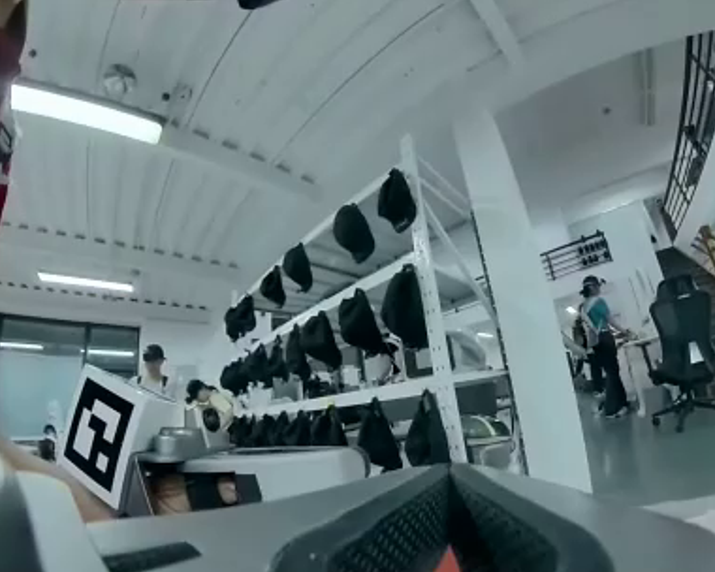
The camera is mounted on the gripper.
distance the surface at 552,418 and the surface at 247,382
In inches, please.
Approximately 73.7 in.
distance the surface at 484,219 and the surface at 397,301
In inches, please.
Approximately 29.3 in.
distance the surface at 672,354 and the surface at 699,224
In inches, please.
Approximately 138.4 in.
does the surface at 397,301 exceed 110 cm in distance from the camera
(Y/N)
N.
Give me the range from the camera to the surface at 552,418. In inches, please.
Approximately 35.4 in.
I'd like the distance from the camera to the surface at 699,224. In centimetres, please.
Approximately 235.9 cm.
